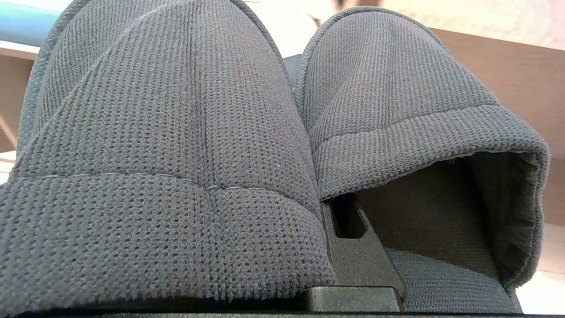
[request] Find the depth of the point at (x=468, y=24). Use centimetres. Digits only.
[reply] 51.8
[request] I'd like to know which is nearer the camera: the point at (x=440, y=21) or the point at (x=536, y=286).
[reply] point at (x=440, y=21)
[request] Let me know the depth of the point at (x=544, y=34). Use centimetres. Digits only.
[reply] 50.9
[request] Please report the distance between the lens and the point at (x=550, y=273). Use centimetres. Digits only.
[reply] 83.3
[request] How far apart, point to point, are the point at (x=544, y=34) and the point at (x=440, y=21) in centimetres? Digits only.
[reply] 18.6
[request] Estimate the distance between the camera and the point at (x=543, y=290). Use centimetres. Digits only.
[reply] 79.4
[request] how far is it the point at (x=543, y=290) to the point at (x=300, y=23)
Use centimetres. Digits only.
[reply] 97.7
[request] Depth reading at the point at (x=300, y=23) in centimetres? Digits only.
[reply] 53.7
